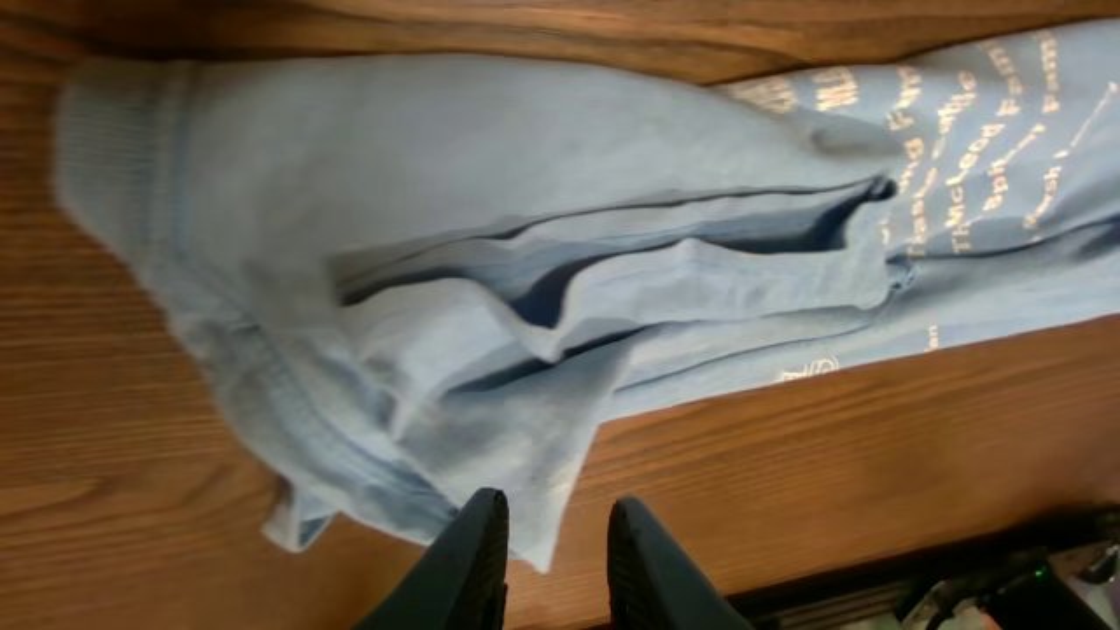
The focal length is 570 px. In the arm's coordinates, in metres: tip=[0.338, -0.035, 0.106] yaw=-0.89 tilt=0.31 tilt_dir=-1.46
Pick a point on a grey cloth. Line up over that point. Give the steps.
Grey cloth: pixel (473, 254)
Spot straight below the gripper: (476, 250)
Error right in the picture: about -0.001 m
Error up in the picture: about -0.002 m
Picture right, in the arm's axes = (cos(yaw), sin(yaw)) = (cos(-0.89), sin(-0.89)) = (0.629, -0.777)
Picture up, in the arm's axes = (-sin(yaw), cos(yaw)) = (0.777, 0.629)
Move = error right * picture right + error up * picture up = -0.001 * (0.629, -0.777) + (-0.002) * (0.777, 0.629) = (-0.002, 0.000) m
Target = tip + move = (0.338, -0.035) + (-0.002, 0.000) = (0.336, -0.035) m
Length of the move = sqrt((-0.002)^2 + 0.000^2) = 0.002 m
Lined up already (within 0.02 m)? 0.002 < 0.02, so yes
